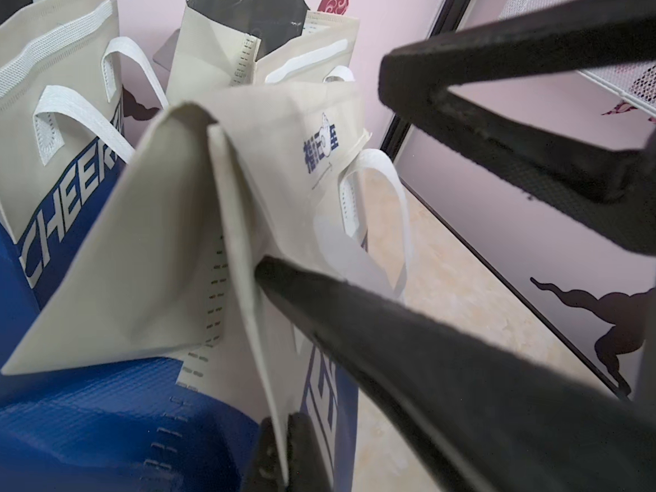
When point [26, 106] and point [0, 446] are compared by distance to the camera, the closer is point [0, 446].
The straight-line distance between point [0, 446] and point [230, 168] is eighty-four millimetres.
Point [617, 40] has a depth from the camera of seventy-one millimetres.
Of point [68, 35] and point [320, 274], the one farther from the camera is point [68, 35].
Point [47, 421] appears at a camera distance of eighty-six millimetres.
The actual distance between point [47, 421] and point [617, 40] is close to one hundred forty millimetres.
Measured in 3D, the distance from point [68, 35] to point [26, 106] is fifty-two millimetres.
